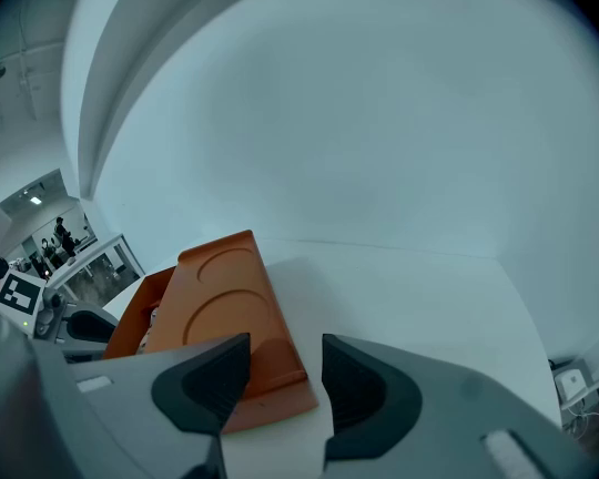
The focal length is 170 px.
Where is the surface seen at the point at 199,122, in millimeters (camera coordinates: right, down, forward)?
(-237, -290, 327)

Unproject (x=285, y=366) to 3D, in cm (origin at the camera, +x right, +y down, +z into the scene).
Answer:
(-0.8, 8.1, 8.9)

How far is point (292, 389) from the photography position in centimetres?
8.0

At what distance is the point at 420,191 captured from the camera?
249 millimetres

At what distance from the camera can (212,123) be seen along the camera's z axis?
1.048 ft

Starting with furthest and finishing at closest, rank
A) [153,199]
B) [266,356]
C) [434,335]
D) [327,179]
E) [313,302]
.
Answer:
[153,199] → [327,179] → [313,302] → [434,335] → [266,356]

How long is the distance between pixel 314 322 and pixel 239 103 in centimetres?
41.9

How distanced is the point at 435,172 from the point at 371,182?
10.8 centimetres

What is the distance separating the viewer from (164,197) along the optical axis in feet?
1.763

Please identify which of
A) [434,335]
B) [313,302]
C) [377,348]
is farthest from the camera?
[313,302]

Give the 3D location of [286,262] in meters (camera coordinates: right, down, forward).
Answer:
(-0.027, 0.048, 0.350)

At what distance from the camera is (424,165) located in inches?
8.91

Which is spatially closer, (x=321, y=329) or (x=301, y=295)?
(x=321, y=329)

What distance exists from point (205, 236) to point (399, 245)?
58.5 cm

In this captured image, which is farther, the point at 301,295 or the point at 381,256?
the point at 381,256

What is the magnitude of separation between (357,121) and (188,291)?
1.071 ft

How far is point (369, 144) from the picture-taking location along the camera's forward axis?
0.246 metres

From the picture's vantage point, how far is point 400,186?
0.261 meters

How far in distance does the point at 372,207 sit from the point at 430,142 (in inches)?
5.83

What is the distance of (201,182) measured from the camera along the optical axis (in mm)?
428

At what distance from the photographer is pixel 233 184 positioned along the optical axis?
1.296 feet

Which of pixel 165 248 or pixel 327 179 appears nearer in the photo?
pixel 327 179

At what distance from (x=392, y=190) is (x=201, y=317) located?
1.066ft
